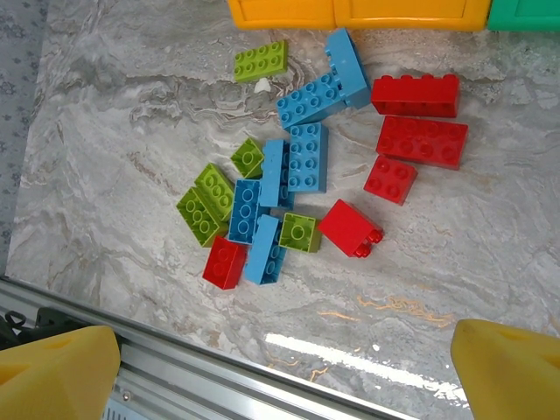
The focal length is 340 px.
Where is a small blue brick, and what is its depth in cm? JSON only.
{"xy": [310, 137], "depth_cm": 31.8}
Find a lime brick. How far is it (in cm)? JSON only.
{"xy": [267, 60], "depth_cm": 36.4}
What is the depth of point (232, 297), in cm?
36.4
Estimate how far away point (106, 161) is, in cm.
50.2
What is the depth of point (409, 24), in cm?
27.1
